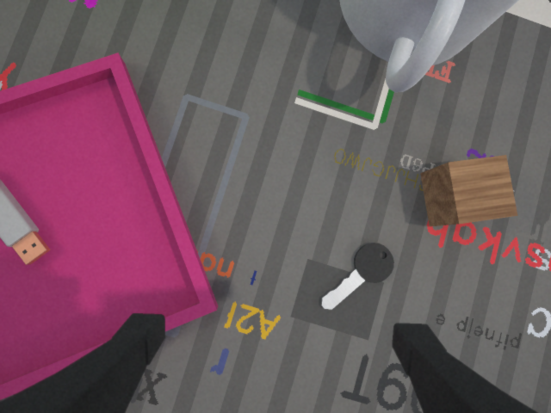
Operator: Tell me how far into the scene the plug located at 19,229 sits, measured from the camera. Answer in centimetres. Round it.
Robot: Its depth is about 20 cm.
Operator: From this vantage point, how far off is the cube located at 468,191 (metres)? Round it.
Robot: Estimated at 0.20 m.
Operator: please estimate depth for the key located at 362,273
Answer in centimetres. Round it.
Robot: 22 cm.
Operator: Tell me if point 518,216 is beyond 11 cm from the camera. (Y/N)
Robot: Y
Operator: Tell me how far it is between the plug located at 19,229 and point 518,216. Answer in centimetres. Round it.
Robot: I get 27 cm.
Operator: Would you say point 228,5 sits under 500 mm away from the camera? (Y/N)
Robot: Y
